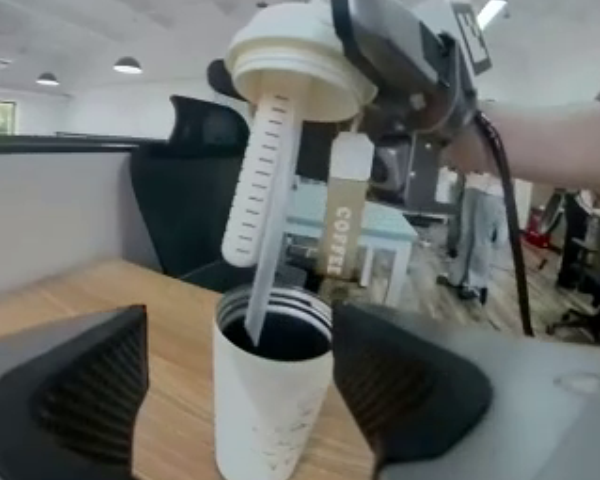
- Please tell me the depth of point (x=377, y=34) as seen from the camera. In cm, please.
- The camera is 9.1cm from point (x=377, y=34).
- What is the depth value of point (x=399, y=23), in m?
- I'd say 0.097m.
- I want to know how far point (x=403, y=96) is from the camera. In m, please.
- Roughly 0.147m.
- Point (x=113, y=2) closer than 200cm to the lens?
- No
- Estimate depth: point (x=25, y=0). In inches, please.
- It's 89.3in away.
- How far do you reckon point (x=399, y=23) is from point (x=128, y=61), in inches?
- 215.5in or so.
